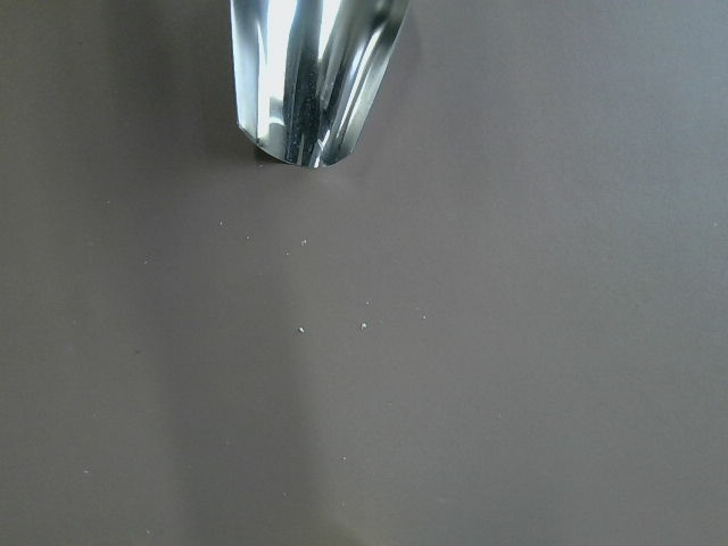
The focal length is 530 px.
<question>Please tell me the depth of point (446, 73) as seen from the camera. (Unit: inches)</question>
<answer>About 12.4 in.</answer>
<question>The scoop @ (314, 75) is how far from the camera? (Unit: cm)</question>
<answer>It's 29.6 cm away.</answer>
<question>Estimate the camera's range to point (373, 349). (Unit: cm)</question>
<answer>33.2 cm or so.</answer>
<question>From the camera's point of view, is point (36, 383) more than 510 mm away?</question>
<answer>no</answer>
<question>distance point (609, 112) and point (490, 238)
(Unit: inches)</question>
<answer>Around 4.0 in.</answer>
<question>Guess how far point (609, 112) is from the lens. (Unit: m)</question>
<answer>It's 0.313 m away.</answer>
